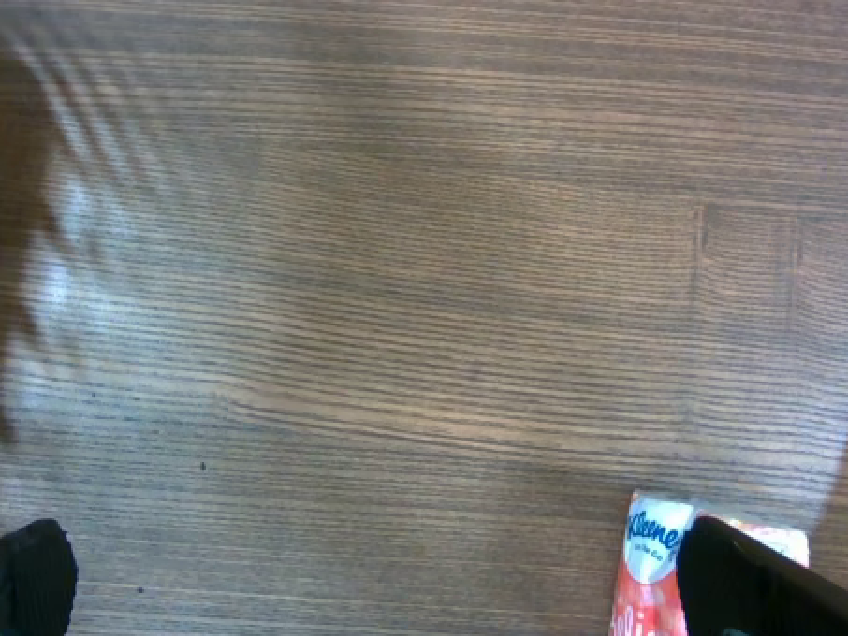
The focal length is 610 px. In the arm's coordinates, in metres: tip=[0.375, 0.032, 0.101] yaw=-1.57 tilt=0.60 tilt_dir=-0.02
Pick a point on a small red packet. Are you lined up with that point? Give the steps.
Small red packet: pixel (646, 635)
Where the gripper would land, going straight down: (375, 485)
Gap right in the picture ~ 0.079 m
Gap up in the picture ~ -0.040 m
Picture right, in the arm's axes = (cos(yaw), sin(yaw)) = (cos(-1.57), sin(-1.57)) = (0.001, -1.000)
Picture up, in the arm's axes = (-sin(yaw), cos(yaw)) = (1.000, 0.001)
Move = gap right * picture right + gap up * picture up = 0.079 * (0.001, -1.000) + (-0.040) * (1.000, 0.001) = (-0.040, -0.079) m
Goal = tip + move = (0.375, 0.032) + (-0.040, -0.079) = (0.335, -0.047) m
Distance to move = sqrt((-0.040)**2 + (-0.079)**2) = 0.089 m
Lined up (within 0.02 m)? 0.089 >= 0.02, so no
